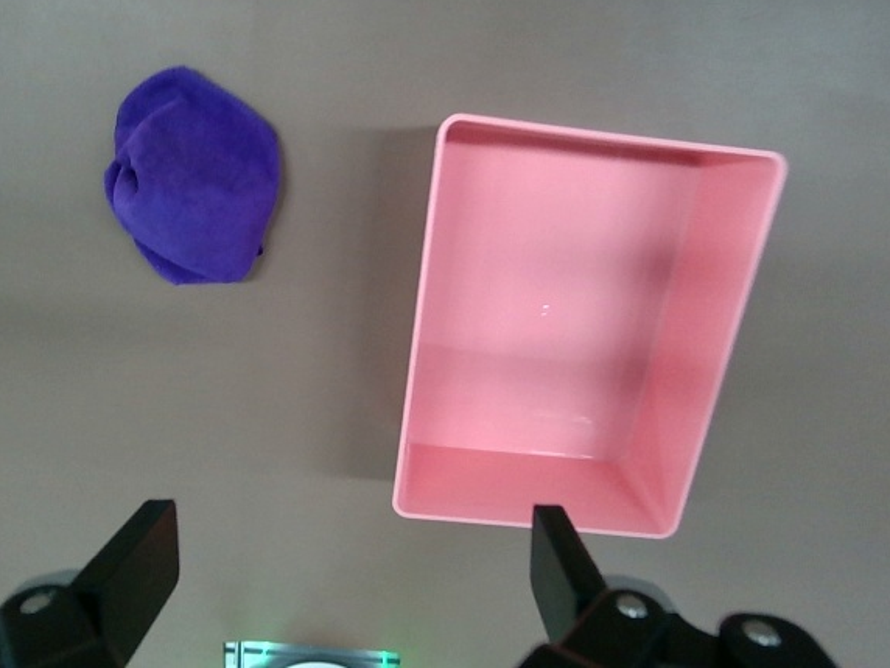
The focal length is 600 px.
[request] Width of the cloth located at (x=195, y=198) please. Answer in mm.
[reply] That'd be about 130 mm.
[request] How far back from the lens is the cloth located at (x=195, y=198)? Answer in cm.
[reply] About 46.2 cm from the camera.
